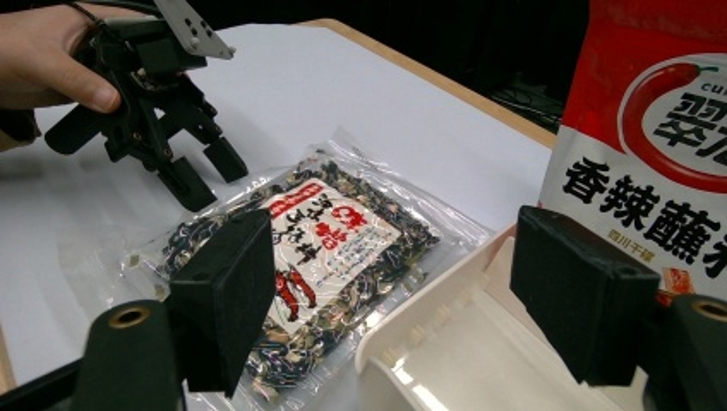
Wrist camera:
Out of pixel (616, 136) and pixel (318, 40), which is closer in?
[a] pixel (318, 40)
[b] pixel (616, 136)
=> [b]
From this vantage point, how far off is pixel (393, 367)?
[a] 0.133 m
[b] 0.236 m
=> [b]
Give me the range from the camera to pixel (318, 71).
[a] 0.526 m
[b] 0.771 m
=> [a]
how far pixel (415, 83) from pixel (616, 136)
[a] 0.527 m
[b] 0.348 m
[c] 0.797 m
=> [b]
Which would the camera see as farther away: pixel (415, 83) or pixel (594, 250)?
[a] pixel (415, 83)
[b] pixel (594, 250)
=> [a]
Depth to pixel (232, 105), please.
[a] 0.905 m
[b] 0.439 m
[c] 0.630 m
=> [b]
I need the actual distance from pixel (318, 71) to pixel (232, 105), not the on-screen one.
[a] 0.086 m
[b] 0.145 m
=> [b]
